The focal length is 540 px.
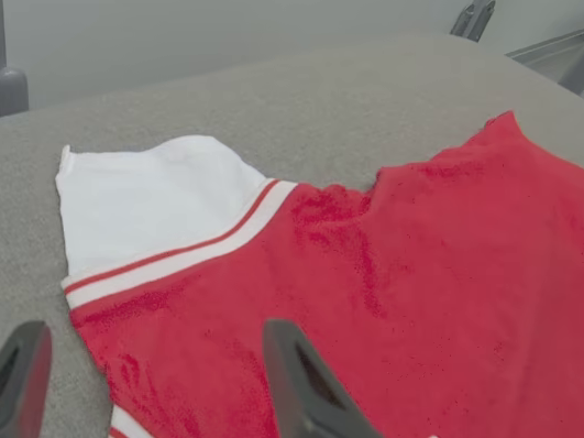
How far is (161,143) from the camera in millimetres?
363

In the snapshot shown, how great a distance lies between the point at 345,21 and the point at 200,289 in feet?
2.686

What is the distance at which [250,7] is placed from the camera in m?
0.820

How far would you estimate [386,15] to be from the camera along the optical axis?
1.054 metres

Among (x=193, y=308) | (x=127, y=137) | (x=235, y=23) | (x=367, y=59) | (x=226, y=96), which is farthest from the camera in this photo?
(x=235, y=23)

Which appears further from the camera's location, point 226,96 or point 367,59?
point 367,59

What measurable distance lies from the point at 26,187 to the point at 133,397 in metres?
0.157

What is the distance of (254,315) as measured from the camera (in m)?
0.262

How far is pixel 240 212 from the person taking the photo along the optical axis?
31.5 centimetres

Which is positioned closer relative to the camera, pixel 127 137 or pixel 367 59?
pixel 127 137

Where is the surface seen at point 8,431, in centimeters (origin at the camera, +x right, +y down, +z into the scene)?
(-4.1, 3.1, 6.9)

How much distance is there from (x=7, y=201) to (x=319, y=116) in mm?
260

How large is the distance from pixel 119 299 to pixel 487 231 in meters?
0.236

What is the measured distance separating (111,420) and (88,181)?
15.8 centimetres

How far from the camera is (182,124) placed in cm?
39.1

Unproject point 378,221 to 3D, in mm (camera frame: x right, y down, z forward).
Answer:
(49, 3, 332)

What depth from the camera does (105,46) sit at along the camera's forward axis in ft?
2.263

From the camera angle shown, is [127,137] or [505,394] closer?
[505,394]

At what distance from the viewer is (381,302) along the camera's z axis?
29.1cm

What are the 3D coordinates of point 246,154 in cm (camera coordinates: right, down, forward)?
(-3.2, -4.3, 37.9)

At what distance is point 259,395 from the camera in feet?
0.749

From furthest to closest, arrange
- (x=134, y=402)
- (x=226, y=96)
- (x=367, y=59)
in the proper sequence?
(x=367, y=59), (x=226, y=96), (x=134, y=402)

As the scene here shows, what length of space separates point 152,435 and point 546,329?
222 millimetres
